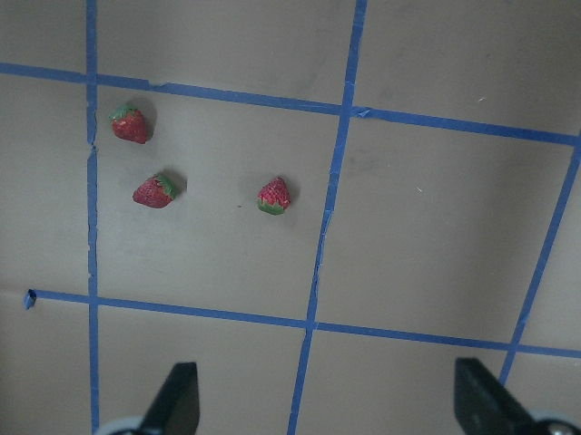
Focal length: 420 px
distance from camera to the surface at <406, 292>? Roughly 459mm
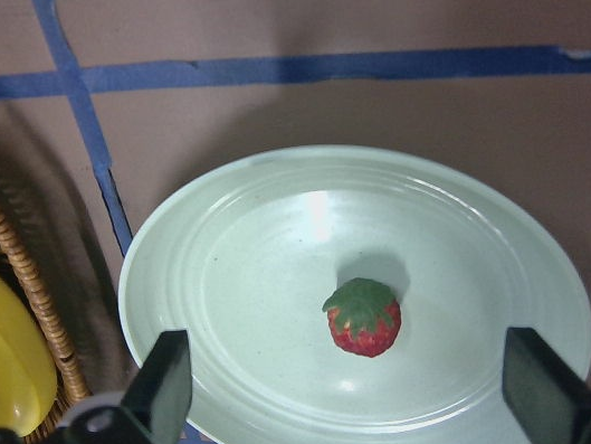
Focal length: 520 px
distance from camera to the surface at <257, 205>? Roughly 203mm
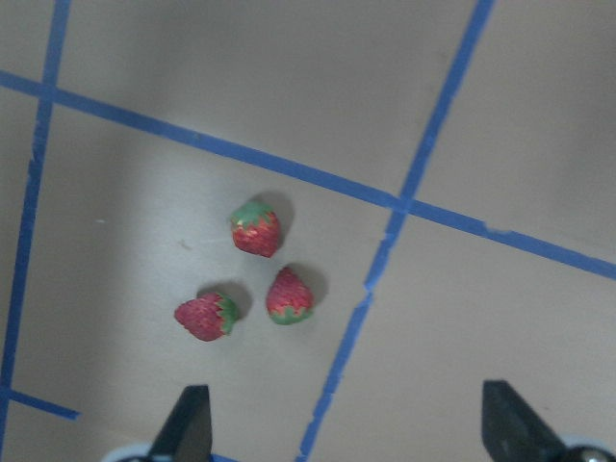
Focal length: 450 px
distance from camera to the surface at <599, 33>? Roughly 249mm
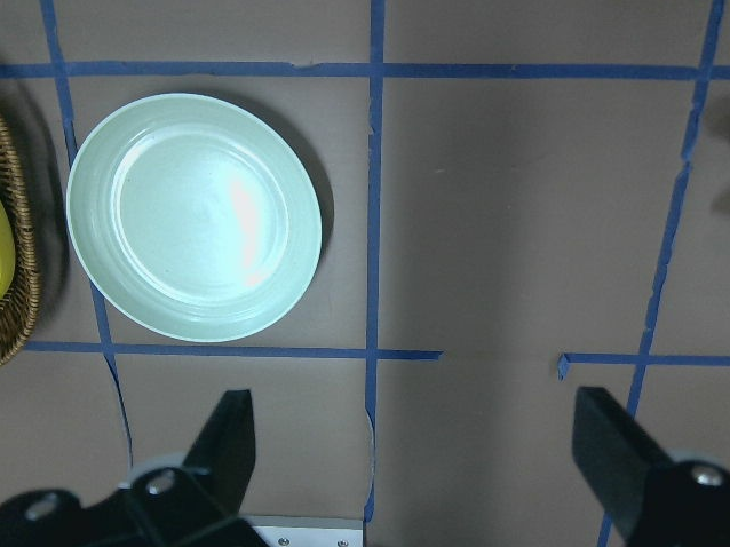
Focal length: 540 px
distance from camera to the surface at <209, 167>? Roughly 414mm
